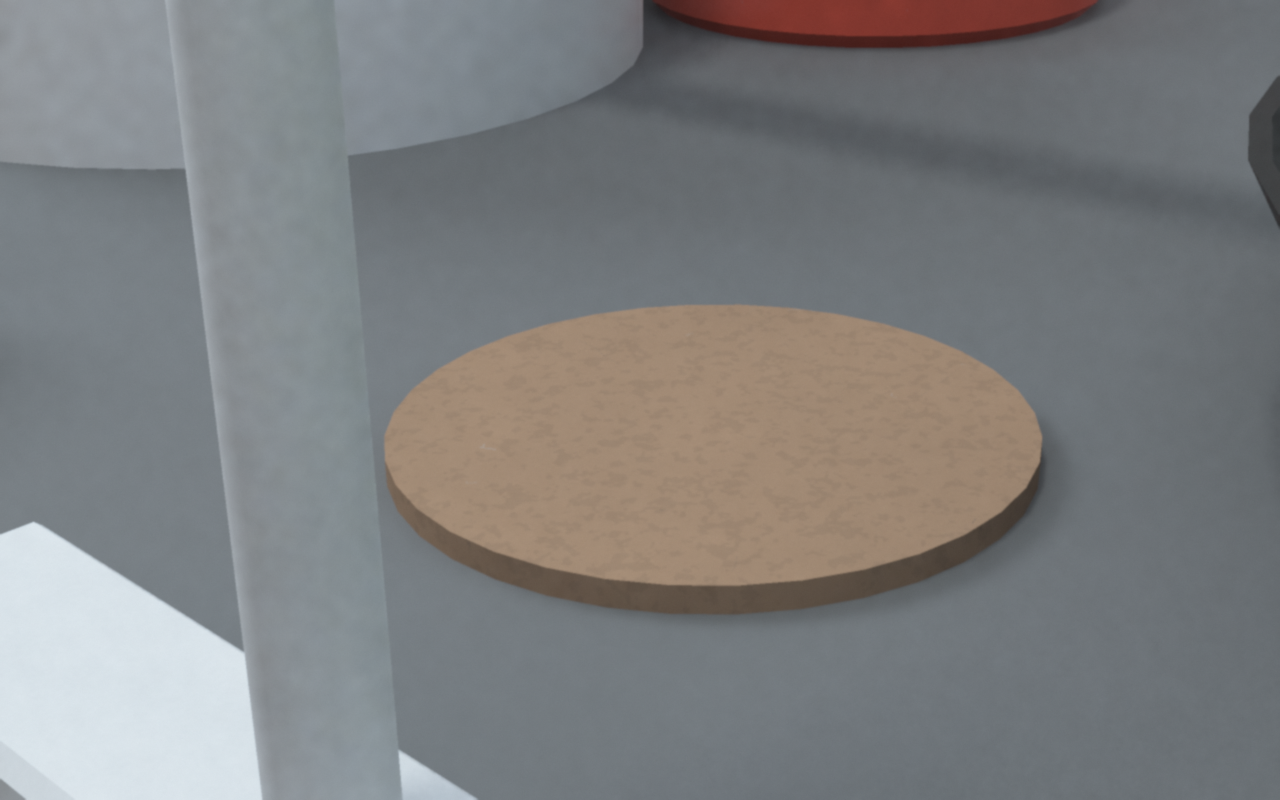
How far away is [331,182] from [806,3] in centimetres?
34.5

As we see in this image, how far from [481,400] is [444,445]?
1.6 cm

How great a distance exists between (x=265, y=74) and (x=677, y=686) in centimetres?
10.3

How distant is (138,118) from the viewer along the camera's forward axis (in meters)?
0.403

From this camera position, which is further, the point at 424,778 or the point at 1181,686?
the point at 1181,686

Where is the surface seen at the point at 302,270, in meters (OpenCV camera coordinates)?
(-0.026, -0.010, 0.151)

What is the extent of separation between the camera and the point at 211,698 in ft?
0.663

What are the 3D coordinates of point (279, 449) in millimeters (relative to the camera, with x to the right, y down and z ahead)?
(-29, 4, 156)

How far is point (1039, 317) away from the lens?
1.060ft

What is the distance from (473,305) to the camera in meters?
0.334

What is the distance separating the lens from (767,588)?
238 mm

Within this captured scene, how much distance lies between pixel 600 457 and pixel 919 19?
0.795 feet

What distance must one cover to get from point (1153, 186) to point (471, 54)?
143 millimetres

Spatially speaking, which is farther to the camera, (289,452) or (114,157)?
(114,157)

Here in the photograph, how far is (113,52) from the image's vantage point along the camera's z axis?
15.64 inches

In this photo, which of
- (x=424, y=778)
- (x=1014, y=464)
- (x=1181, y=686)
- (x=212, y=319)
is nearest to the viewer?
(x=212, y=319)

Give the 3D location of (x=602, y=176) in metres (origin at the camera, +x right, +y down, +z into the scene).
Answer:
(-0.008, -0.045, 0.396)

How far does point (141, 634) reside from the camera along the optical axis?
21.4 centimetres

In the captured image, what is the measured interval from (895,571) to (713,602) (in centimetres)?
2.3

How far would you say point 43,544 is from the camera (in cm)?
23.3

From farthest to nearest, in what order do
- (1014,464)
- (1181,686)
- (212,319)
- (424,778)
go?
(1014,464) → (1181,686) → (424,778) → (212,319)

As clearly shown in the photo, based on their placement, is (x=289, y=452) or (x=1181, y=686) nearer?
(x=289, y=452)

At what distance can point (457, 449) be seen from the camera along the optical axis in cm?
27.3
